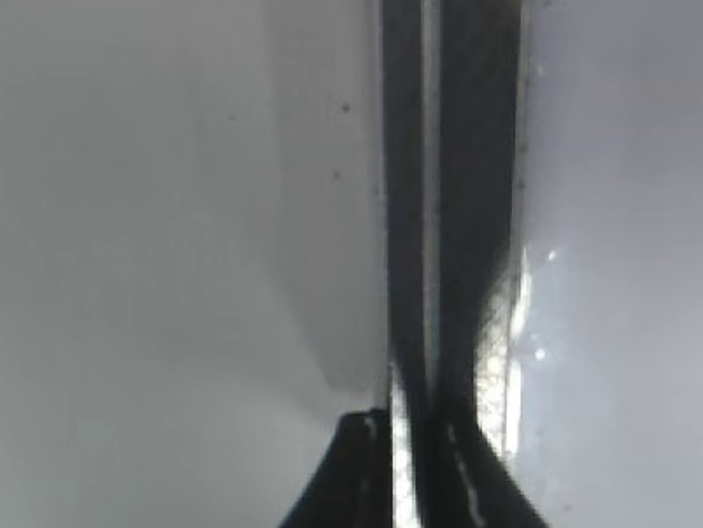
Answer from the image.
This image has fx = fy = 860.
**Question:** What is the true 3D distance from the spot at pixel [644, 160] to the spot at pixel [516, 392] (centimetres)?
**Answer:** 3.6 centimeters

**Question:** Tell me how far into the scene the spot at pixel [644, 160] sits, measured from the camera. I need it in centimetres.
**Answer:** 9.9 centimeters

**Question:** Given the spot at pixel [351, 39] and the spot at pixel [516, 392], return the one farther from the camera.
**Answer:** the spot at pixel [516, 392]

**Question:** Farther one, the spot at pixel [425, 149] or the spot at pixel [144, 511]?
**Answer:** the spot at pixel [144, 511]

